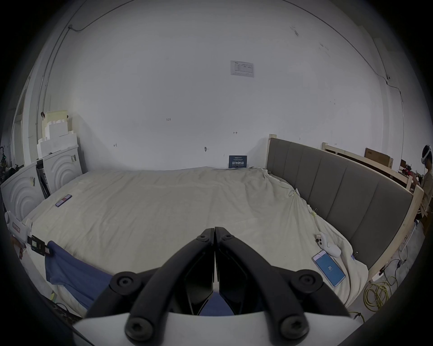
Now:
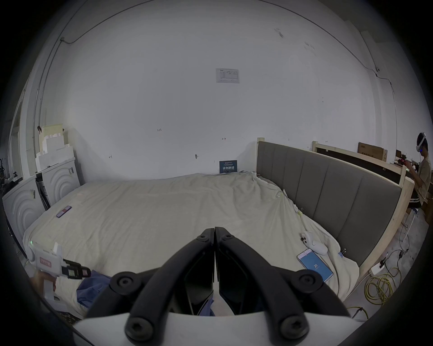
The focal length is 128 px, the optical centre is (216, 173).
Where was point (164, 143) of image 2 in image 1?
[173, 133]
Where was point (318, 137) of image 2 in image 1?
[327, 139]
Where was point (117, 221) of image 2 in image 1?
[120, 213]
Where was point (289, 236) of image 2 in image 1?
[304, 237]
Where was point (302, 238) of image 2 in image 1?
[317, 240]
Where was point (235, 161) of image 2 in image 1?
[245, 157]
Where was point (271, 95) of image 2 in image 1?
[285, 92]
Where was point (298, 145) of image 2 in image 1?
[308, 145]
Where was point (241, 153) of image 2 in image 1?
[252, 149]
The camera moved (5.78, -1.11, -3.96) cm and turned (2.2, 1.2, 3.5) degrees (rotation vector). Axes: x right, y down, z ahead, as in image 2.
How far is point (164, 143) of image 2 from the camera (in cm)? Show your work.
Same point in image 1: (173, 133)
Lens distortion: small
Corrected for the turn = (173, 133) rotated by (-2.2, -1.2, -3.5) degrees = (168, 141)
Disparity in x = 168 - 164 = 4 px, too small to triangulate
Depth ≈ 114.9 cm
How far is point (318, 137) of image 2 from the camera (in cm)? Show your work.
Same point in image 1: (327, 139)
Lens distortion: too large to triangulate
Depth ≈ 129.8 cm
